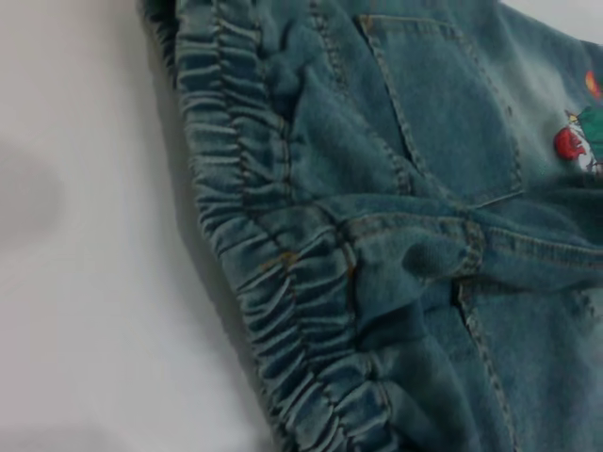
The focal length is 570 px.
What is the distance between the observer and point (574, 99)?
1.686ft

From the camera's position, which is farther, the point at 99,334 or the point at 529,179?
the point at 529,179

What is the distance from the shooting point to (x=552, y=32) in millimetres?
522

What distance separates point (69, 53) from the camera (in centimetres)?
24.2

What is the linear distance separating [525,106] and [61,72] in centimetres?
34.7

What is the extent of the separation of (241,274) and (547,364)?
206 millimetres

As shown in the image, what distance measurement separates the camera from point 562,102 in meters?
0.490

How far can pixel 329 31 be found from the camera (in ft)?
1.064

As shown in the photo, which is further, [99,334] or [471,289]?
[471,289]

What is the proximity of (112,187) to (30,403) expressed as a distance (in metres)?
0.088

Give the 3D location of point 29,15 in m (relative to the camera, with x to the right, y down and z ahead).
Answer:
(-0.107, -0.086, 0.233)

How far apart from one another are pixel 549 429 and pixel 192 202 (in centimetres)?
23.3

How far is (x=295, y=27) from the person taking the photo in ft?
1.009

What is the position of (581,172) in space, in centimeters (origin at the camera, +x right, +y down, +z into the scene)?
(23.0, -4.6, 46.9)

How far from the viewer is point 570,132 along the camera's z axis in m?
0.482

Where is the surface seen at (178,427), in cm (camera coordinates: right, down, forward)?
(-4.5, 7.6, 22.1)

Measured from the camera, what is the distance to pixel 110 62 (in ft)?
0.831

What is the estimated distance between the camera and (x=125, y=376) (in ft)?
0.709

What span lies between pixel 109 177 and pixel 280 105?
95 mm

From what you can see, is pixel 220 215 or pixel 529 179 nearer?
pixel 220 215

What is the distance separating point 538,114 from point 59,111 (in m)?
0.366
